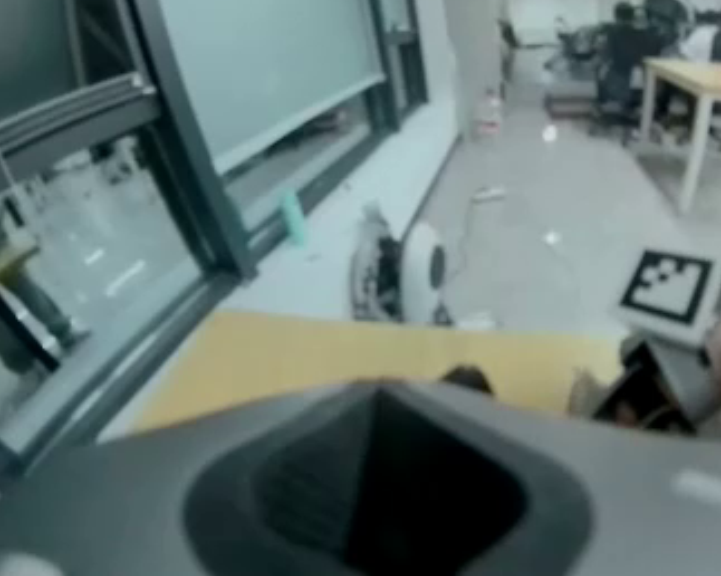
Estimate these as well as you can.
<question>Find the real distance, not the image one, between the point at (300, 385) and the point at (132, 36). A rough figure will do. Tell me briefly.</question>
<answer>I'd say 0.92 metres.</answer>
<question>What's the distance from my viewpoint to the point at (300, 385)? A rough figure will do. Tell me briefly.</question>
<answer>Around 0.39 metres.</answer>
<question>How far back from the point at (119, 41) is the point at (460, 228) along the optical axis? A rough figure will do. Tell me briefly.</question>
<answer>1.08 metres more distance.</answer>
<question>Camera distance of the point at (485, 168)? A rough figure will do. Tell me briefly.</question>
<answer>It's about 2.12 metres away.</answer>
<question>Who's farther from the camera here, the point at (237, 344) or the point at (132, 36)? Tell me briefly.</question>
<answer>I'd go with the point at (132, 36).</answer>
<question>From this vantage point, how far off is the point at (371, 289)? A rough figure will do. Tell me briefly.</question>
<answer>Looks like 1.24 metres.</answer>
